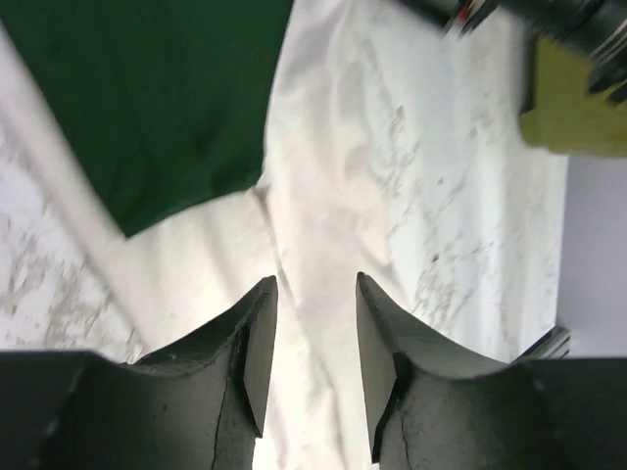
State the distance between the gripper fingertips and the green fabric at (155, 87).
It's 156mm.
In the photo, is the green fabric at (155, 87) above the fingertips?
Yes.
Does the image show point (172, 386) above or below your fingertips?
In the image, point (172, 386) is below the fingertips.
